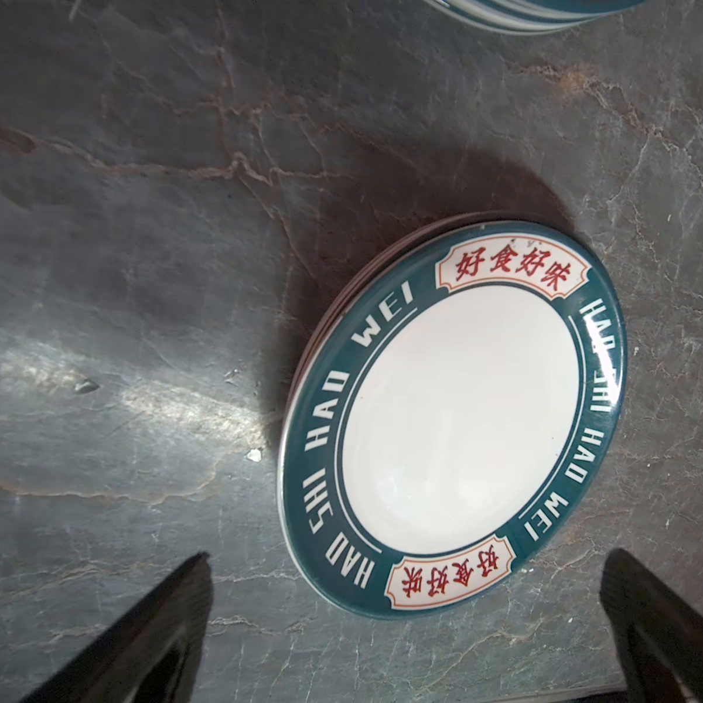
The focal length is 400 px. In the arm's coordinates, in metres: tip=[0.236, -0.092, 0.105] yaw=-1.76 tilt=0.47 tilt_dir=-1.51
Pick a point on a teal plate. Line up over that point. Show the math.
Teal plate: at (456, 399)
Spot straight below the gripper: (330, 429)
Error right in the image ≈ 0.070 m
Error up in the image ≈ -0.013 m (as if seen from straight overhead; perspective puts the point's pixel above the landing spot)
Image right, in the arm's axes = (cos(yaw), sin(yaw)) = (cos(-1.76), sin(-1.76)) = (-0.188, -0.982)
Image up, in the arm's axes = (-sin(yaw), cos(yaw)) = (0.982, -0.188)
Move = error right × image right + error up × image up = 0.070 × (-0.188, -0.982) + (-0.013) × (0.982, -0.188) = (-0.026, -0.066) m
New position = tip + move = (0.236, -0.092) + (-0.026, -0.066) = (0.210, -0.158) m
Distance to move = √((-0.026)² + (-0.066)²) = 0.071 m
Lined up already (within 0.02 m)? 0.071 ≥ 0.02, so no
